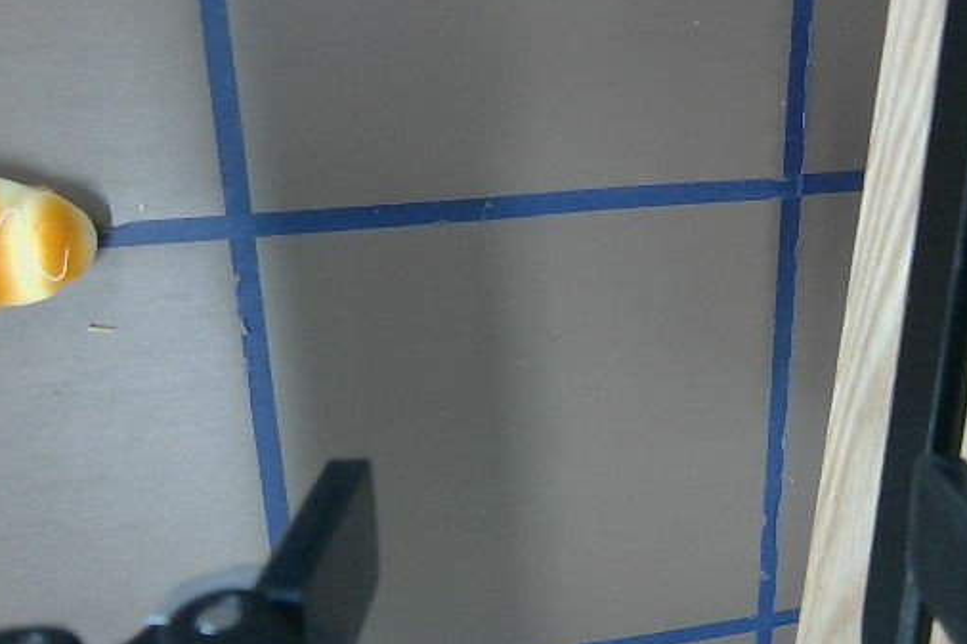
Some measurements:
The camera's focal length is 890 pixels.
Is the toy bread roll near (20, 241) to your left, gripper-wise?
yes
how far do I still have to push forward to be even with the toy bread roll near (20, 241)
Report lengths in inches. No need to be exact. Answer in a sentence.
Counting only the direction the gripper points, the toy bread roll near (20, 241) is ahead of the jaw tips by 6 inches.
